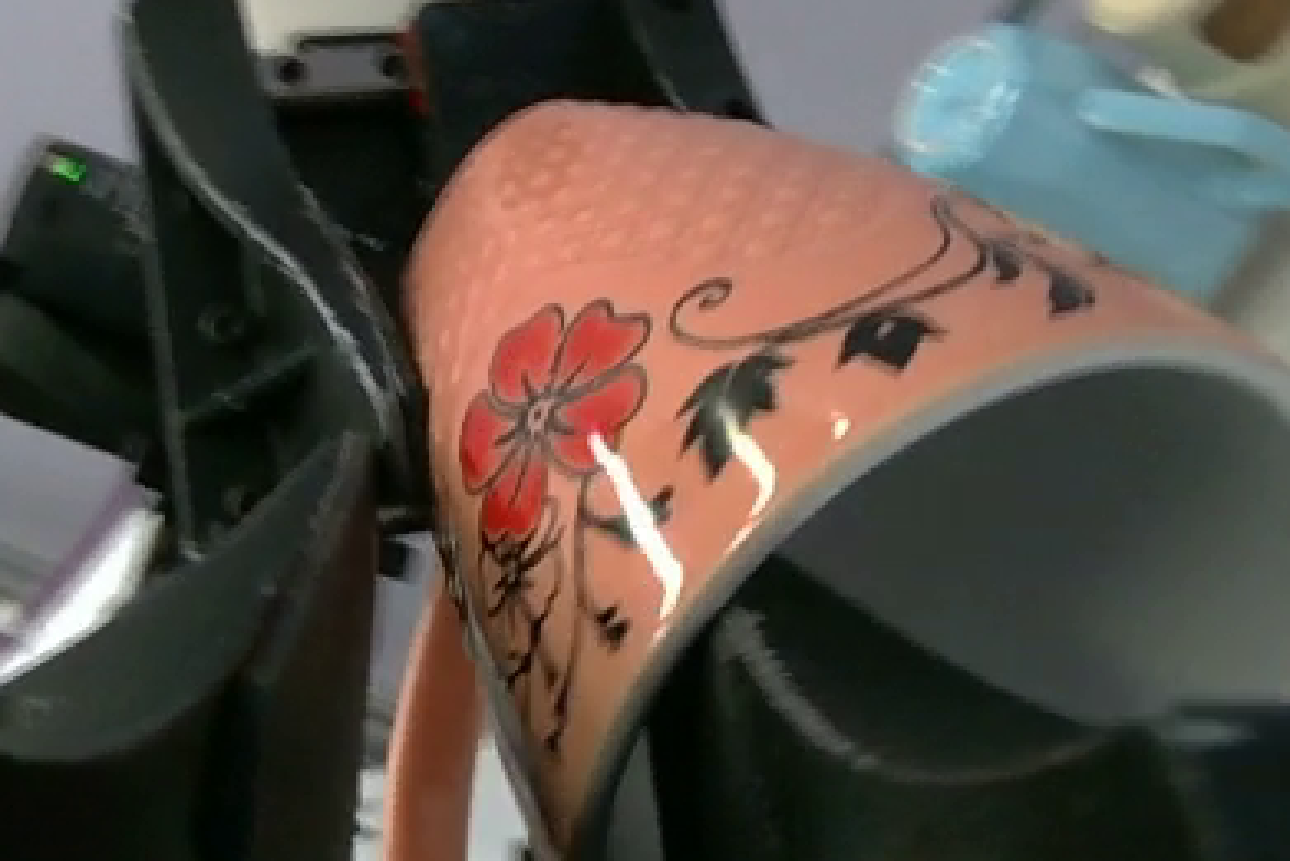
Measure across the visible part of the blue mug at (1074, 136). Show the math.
Real span ~ 12.9 cm
Opposite edges: (925, 67), (1263, 225)
Span in pixels = sqrt((1263 - 925)**2 + (225 - 67)**2) = 373 px
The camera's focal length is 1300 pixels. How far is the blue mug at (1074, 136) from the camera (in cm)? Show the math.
Distance from the camera = focal length * real span / span in pixels = 1300 * 12.9 / 373 = 45.0 cm
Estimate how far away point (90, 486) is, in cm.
72.7
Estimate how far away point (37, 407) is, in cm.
31.6
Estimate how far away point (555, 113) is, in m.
0.17
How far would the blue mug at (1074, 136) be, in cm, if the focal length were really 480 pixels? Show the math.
Distance from the camera = focal length * real span / span in pixels = 480 * 12.9 / 373 = 16.6 cm
